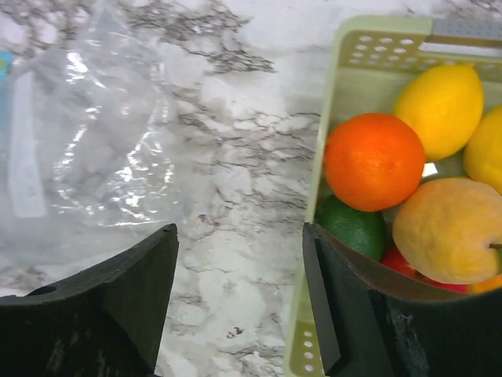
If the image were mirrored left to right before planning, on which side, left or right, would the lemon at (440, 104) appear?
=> left
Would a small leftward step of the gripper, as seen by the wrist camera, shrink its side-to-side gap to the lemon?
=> no
